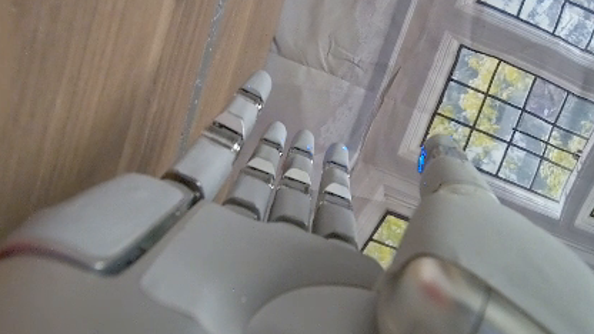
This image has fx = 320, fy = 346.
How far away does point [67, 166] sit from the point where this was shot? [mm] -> The depth is 158 millimetres.
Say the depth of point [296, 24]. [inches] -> Its depth is about 20.6 inches.
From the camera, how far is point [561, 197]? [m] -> 0.538 metres.
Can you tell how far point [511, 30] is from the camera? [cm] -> 48.7 centimetres or so.
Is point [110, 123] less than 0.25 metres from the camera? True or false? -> true
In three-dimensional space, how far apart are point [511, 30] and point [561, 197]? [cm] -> Roughly 28.2 centimetres in a straight line.
